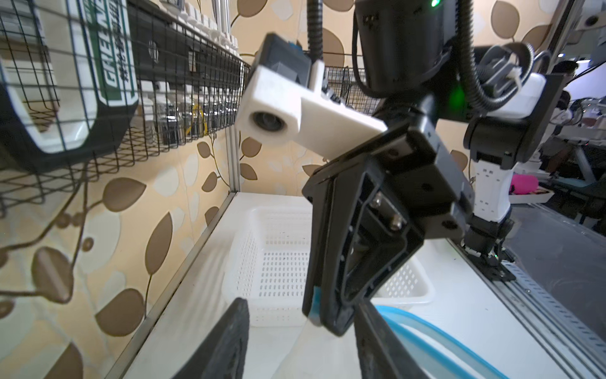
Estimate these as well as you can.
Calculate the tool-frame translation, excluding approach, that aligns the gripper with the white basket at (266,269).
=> 81 mm left; 287 mm down.
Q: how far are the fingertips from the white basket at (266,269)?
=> 423 mm.
